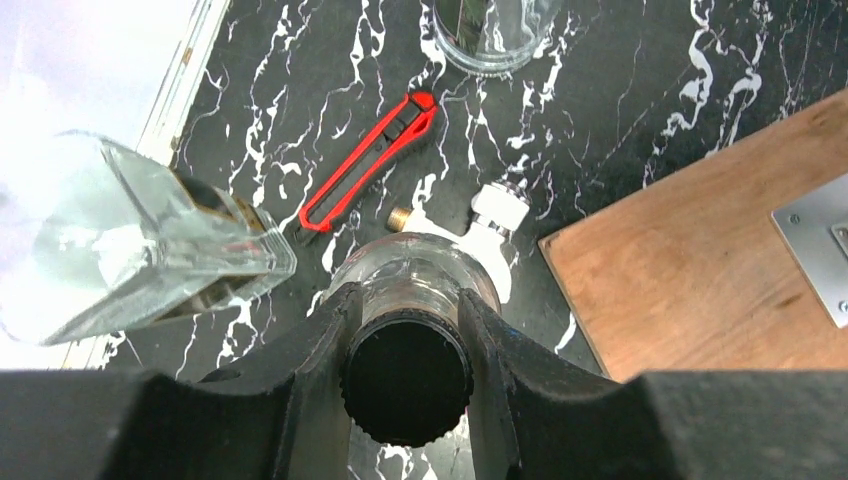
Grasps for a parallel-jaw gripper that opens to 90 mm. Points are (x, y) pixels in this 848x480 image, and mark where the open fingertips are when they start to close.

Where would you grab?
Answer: [[332, 152], [388, 201]]

